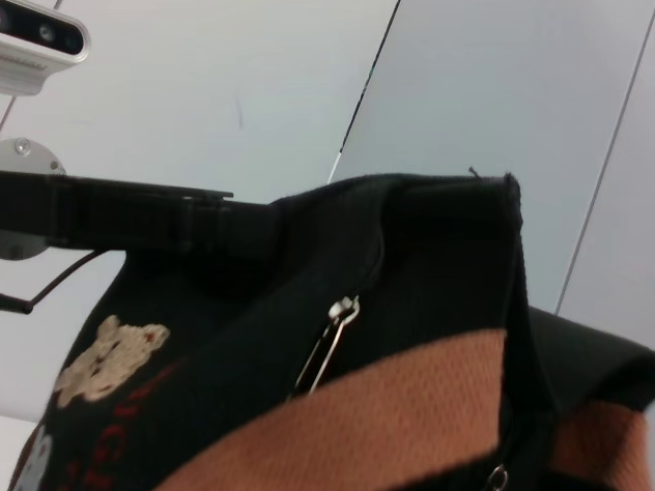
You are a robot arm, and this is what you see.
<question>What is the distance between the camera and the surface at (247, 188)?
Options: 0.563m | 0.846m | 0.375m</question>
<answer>0.846m</answer>
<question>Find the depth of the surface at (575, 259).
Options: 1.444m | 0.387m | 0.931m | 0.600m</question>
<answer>0.600m</answer>
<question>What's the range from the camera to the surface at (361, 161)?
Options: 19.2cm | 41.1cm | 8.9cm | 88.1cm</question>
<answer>88.1cm</answer>
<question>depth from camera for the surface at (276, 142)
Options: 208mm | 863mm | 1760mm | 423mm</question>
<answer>863mm</answer>
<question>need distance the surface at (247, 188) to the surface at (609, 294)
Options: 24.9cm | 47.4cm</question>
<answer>47.4cm</answer>
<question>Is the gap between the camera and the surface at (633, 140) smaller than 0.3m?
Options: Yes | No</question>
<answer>No</answer>
